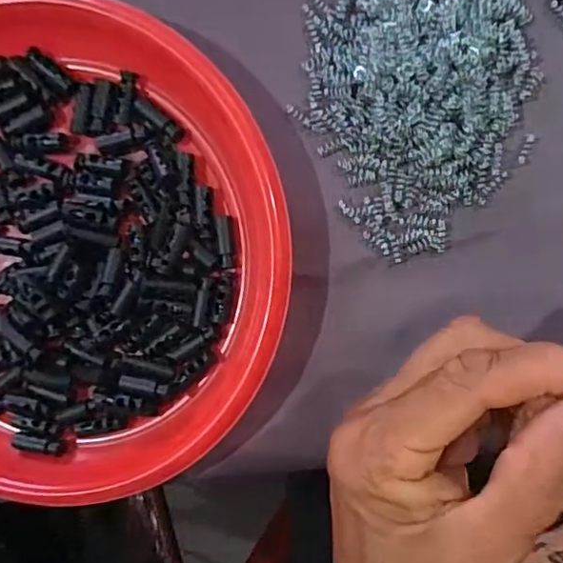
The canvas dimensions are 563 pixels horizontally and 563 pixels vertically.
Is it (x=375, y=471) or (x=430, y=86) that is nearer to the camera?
(x=375, y=471)

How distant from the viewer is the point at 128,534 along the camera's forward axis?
475 millimetres

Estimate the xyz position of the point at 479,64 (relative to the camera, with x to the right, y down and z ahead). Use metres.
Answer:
(0.090, -0.094, 0.244)

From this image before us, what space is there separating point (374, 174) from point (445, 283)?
0.06 meters

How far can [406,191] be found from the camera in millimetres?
257

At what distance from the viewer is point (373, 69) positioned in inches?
10.04

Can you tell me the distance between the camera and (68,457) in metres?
0.29

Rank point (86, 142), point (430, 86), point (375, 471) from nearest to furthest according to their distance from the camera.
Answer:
point (375, 471) → point (430, 86) → point (86, 142)

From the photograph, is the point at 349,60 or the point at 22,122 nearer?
the point at 349,60

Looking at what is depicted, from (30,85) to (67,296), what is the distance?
0.334 feet

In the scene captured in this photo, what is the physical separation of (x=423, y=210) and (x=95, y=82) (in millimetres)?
166

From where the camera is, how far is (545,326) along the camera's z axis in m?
0.24

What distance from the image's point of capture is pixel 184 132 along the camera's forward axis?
0.928 feet

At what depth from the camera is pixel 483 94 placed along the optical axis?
0.802 ft

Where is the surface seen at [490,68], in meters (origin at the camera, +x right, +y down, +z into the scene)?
(0.095, -0.093, 0.244)

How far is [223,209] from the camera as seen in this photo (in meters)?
0.28

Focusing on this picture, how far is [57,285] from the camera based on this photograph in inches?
11.13

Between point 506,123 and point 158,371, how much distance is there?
0.660 ft

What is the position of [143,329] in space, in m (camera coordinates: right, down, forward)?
(-0.063, 0.025, 0.280)

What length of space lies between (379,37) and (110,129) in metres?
0.13

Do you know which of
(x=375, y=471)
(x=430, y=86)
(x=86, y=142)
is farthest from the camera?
(x=86, y=142)

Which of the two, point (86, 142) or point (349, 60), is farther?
point (86, 142)

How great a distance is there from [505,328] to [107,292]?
0.622 ft
